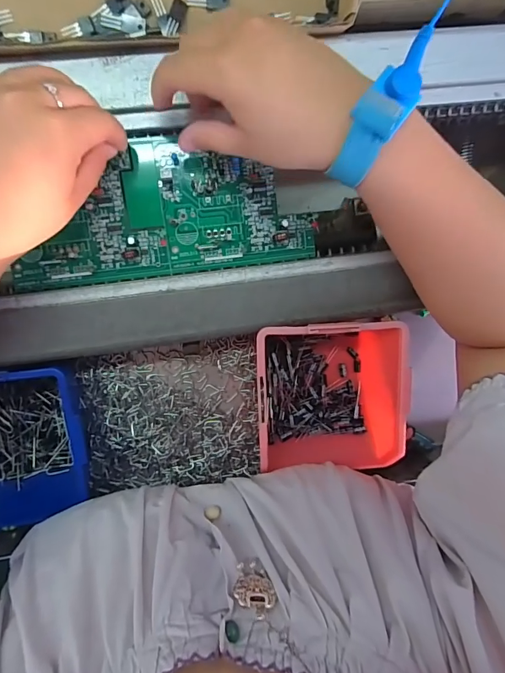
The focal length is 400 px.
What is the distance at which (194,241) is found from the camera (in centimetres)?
29.3

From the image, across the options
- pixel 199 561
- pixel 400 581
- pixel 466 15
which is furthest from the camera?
pixel 466 15

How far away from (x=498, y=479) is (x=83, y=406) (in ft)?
1.023

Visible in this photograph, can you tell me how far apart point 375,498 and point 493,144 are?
1.285 ft

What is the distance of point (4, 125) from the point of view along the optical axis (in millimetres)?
192

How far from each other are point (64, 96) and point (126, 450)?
0.270m

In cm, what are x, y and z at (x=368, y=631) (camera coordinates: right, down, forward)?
(5.6, 14.2, 19.3)

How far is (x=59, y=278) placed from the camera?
287 millimetres

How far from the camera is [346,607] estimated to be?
8.01 inches

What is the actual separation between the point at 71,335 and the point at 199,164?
0.152m

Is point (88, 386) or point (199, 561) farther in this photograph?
point (88, 386)

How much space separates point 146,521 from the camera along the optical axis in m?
0.256

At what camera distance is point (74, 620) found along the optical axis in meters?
0.203

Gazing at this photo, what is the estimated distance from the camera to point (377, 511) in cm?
25.6

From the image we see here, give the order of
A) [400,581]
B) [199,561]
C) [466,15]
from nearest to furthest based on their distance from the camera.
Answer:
[400,581] → [199,561] → [466,15]

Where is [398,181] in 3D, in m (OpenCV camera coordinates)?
(0.090, -0.096, 0.246)

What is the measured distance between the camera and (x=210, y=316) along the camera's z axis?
29.4cm

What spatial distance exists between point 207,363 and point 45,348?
0.132m

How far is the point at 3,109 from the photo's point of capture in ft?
0.626

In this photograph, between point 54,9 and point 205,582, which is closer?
point 205,582

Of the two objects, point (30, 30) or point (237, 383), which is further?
point (237, 383)

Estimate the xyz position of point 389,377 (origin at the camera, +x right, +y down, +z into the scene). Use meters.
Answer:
(0.113, 0.034, 0.329)

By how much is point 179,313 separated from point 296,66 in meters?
0.167
